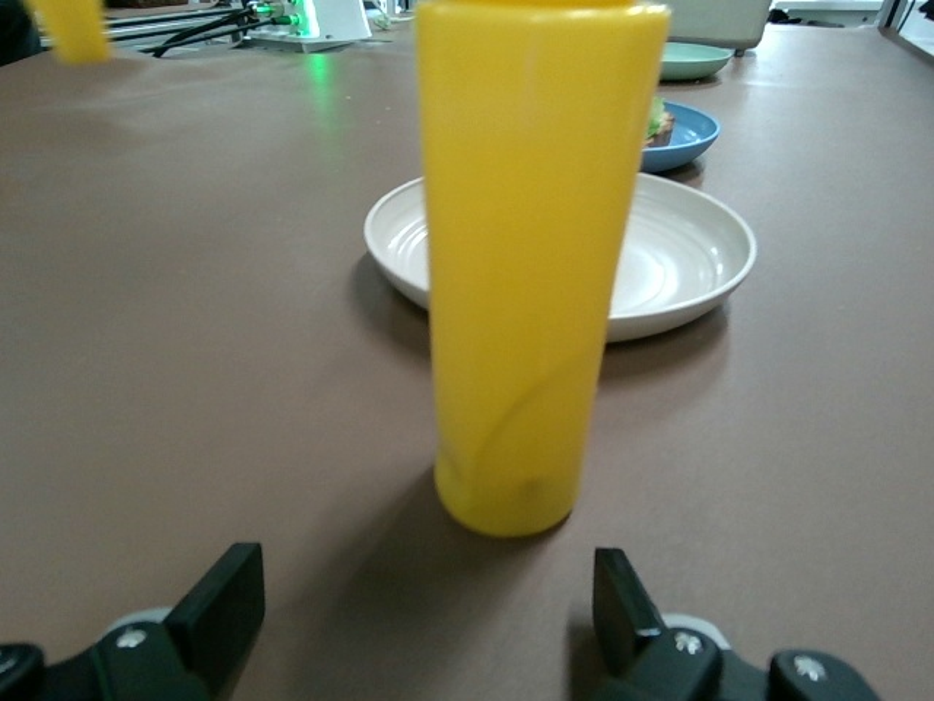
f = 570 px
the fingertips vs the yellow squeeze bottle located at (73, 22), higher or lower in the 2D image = lower
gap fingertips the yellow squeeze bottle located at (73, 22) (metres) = 0.143
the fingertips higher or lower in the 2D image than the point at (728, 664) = higher
